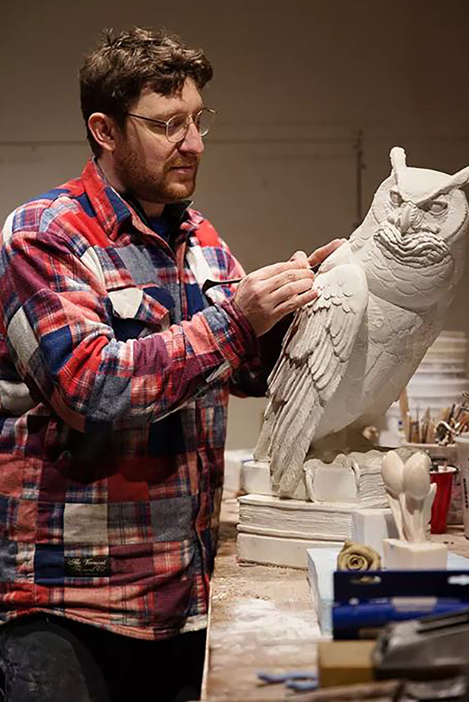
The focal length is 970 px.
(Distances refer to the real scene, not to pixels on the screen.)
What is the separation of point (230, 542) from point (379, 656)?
1190 millimetres

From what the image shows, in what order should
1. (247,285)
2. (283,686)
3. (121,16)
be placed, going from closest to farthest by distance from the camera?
(283,686) < (247,285) < (121,16)

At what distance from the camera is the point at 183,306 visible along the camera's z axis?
7.33 feet

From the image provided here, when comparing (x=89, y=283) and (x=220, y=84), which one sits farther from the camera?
(x=220, y=84)

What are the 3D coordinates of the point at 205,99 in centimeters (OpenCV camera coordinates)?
(-10, -90, 347)

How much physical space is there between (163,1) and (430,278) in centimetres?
177

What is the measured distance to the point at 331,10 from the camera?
3.37 metres

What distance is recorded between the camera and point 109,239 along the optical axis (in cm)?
211

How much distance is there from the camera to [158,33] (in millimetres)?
2211

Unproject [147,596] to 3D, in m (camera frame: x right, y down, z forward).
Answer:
(-0.18, 0.52, 2.06)

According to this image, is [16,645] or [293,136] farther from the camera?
[293,136]

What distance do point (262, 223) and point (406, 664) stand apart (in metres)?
2.69

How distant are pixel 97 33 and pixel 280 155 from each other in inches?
31.8

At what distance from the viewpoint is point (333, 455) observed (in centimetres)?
213

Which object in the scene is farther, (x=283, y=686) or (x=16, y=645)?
(x=16, y=645)

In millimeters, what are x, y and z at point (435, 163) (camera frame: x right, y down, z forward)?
(748, -696, 3609)

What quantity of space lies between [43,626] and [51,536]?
18 centimetres

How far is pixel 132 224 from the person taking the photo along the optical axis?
84.5 inches

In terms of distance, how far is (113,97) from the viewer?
7.05 feet

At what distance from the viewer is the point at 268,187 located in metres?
3.67

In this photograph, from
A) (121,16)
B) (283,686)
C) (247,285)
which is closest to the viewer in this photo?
(283,686)

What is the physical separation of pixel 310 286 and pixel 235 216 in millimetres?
1716

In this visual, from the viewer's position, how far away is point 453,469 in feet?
7.84
